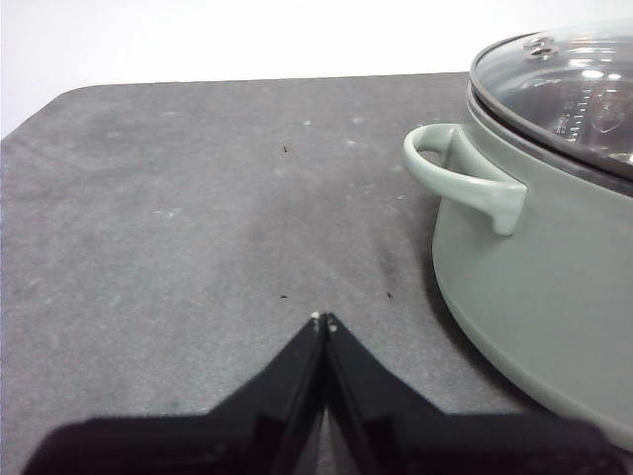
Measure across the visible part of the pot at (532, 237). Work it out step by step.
Physical size ≈ 19.7 cm
Opposite edges: (518, 37), (518, 385)
Apparent size = 385 - 37 = 348 px
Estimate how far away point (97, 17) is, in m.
0.664
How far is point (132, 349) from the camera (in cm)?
27.3
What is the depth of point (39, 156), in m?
0.501
